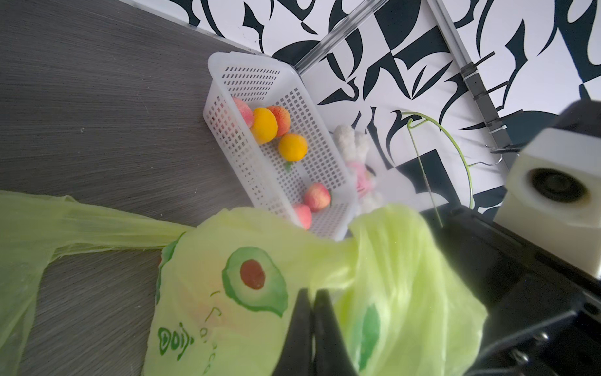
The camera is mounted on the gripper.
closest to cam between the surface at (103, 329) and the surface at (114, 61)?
the surface at (103, 329)
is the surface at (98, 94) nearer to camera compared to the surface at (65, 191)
nope
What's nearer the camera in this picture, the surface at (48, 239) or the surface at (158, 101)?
the surface at (48, 239)
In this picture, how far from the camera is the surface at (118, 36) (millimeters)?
331 mm
